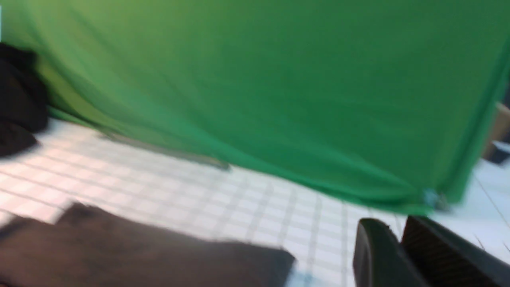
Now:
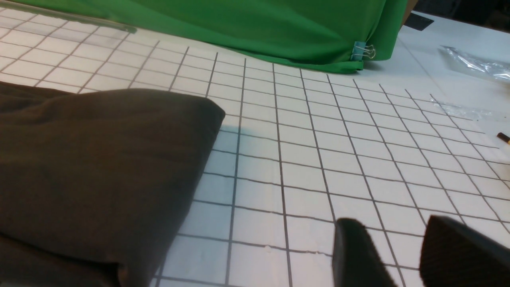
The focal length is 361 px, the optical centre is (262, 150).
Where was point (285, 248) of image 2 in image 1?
out of view
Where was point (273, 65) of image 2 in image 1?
[344, 204]
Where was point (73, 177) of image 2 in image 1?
out of view
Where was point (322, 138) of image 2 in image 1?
out of view
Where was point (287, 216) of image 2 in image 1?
out of view
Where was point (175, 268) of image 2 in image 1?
out of view
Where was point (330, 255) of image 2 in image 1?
out of view
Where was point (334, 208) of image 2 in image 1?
out of view
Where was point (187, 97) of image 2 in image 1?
[266, 249]
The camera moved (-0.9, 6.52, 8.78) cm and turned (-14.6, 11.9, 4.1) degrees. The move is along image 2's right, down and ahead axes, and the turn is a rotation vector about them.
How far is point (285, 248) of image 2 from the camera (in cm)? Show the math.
Match in image 1: out of view, so can't triangulate
Estimated depth ≈ 29.7 cm
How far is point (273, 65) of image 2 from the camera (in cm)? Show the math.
Match in image 1: (344, 204)
Lens distortion: small
Without the rotation = (344, 204) rotated by (14.6, -11.9, -4.1) degrees = (267, 108)
Disparity in y = 108 - 65 = 43 px
Pixels from centre = 108 - 150 = -42 px
Depth = (focal length · move down - pixels from centre · move ahead) / disparity = (361 · 6.52 - (-42) · 8.78) / 43 = (2353.72 - (-368.76)) / 43 = 2722.48 / 43 = 63.3 cm
